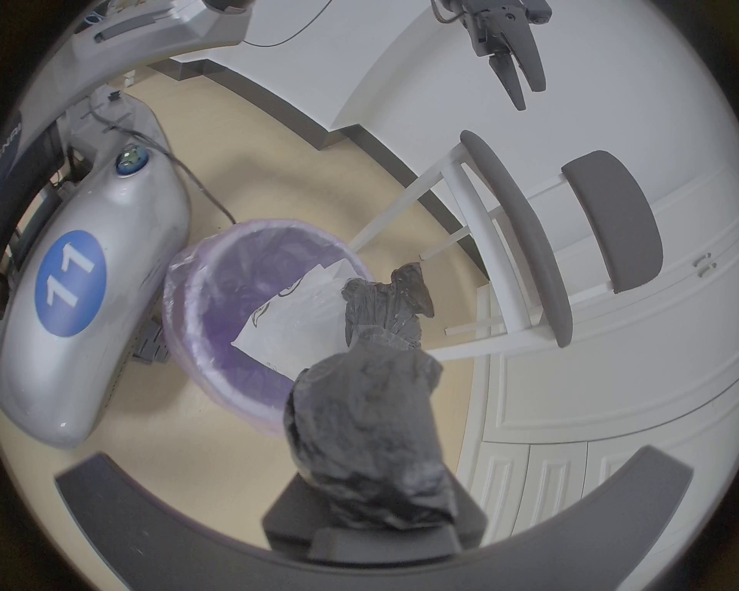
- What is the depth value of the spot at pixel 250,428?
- Around 12.0 inches.
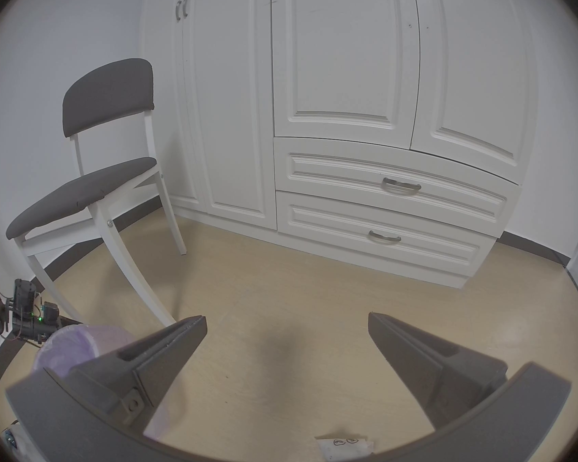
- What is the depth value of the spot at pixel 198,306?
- Around 19.9 inches.
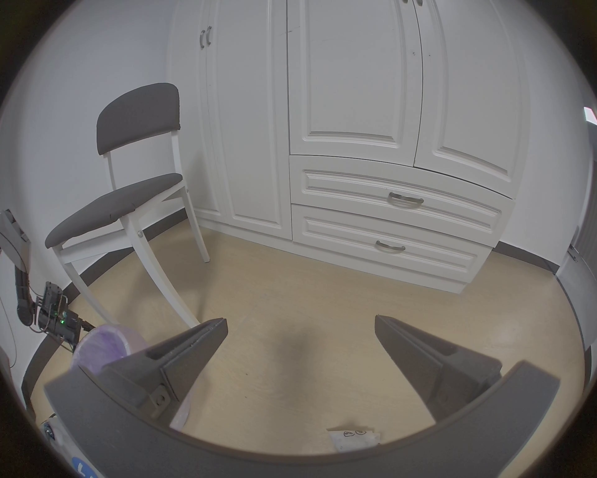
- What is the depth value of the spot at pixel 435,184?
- Around 14.7 inches.
